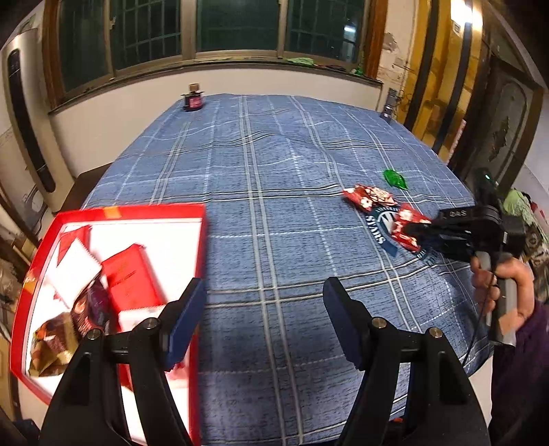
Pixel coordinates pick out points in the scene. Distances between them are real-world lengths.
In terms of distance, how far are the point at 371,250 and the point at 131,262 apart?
284mm

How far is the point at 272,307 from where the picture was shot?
7.77 inches

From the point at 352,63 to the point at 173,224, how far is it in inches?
66.42

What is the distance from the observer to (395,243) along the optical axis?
0.257 meters

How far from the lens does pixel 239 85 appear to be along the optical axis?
117.1 cm

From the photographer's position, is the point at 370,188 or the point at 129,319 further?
the point at 370,188

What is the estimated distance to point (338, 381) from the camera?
0.461ft

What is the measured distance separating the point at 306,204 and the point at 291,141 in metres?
0.155

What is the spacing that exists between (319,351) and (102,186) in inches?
16.65

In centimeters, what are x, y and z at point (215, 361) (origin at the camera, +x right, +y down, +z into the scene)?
(-4.3, 12.0, 15.4)

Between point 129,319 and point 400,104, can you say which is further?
point 400,104

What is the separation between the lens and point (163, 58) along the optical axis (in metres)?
1.027

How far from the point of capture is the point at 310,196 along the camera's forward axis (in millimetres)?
316

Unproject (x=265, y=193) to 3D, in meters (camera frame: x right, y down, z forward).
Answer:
(0.002, -0.046, 0.313)

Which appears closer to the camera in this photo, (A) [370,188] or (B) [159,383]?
(B) [159,383]

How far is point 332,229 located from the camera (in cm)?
27.1

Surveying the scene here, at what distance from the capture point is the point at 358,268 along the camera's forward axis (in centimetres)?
23.2
